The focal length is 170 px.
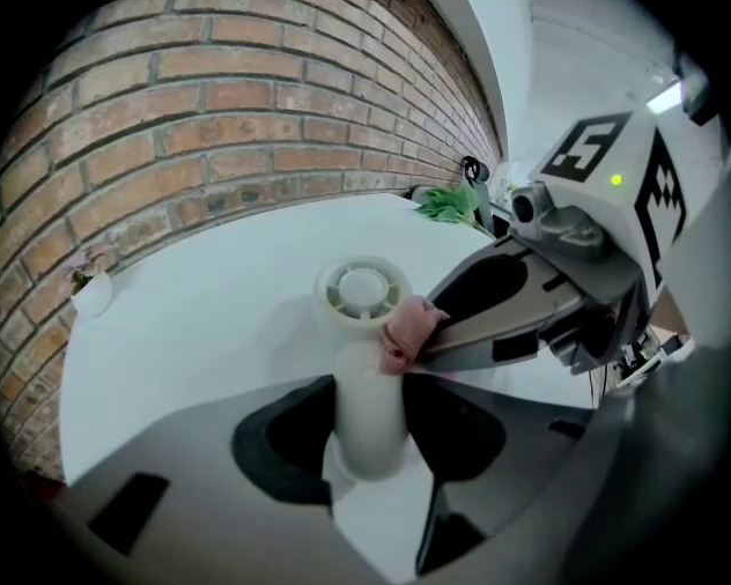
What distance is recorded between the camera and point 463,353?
0.08 metres

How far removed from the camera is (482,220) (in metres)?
0.86

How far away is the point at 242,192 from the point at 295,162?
118 mm

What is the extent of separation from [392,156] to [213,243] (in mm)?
527

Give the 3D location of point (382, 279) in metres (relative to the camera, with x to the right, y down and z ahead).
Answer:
(0.011, -0.009, 0.117)

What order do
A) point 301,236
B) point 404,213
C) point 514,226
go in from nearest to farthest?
1. point 514,226
2. point 301,236
3. point 404,213

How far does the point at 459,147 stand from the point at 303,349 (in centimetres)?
120.3

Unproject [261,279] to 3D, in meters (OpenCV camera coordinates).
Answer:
(-0.112, -0.014, 0.172)

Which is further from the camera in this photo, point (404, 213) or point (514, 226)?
point (404, 213)

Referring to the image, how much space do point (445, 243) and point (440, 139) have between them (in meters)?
0.65

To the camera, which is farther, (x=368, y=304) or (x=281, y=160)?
(x=281, y=160)

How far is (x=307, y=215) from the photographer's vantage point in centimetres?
30.3

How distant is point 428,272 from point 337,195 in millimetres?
322

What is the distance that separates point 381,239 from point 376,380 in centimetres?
22.6

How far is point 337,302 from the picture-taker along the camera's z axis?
11.2cm

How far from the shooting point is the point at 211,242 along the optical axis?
20.6cm

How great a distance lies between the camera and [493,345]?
0.07 meters

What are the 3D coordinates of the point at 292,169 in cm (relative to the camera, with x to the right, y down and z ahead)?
(-14.3, -24.0, 28.3)

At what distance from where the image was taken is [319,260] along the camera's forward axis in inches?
8.24

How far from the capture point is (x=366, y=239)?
0.866ft

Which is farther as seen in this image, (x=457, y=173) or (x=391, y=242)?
(x=457, y=173)

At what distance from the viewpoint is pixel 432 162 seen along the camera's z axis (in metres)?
0.63

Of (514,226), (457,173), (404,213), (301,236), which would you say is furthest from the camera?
(457,173)
